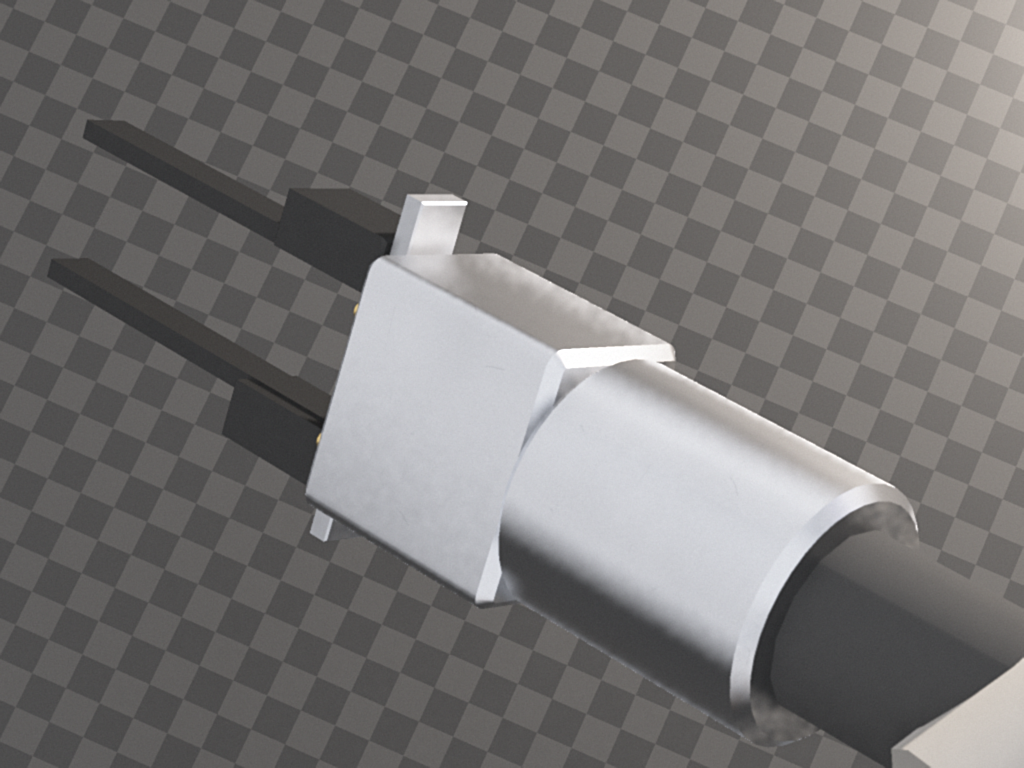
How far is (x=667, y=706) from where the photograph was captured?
1.038 meters

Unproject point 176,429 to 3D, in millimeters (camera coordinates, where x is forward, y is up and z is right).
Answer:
(1064, -15, -112)

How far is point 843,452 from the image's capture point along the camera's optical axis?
106.2 cm

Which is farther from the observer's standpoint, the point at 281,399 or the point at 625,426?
the point at 281,399

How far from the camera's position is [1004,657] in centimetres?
66.1

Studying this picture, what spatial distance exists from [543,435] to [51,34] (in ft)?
1.441

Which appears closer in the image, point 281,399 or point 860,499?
point 860,499

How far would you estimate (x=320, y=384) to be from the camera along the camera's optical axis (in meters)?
1.068

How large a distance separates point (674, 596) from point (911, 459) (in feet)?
1.254

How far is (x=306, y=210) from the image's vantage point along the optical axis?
30.95 inches

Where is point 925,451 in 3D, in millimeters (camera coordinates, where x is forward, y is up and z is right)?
(1062, -22, 138)

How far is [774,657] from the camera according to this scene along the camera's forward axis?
0.690m

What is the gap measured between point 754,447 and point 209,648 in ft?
1.243

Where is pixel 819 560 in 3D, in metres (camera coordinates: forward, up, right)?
(0.688, -0.038, 0.066)

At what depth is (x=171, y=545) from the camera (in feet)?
3.453

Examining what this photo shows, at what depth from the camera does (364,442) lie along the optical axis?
75.9cm

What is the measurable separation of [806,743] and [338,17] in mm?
297

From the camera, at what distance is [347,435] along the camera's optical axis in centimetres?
76.3

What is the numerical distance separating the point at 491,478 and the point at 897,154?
0.395 metres

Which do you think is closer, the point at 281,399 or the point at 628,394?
the point at 628,394

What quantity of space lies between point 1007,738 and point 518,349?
6.01 inches
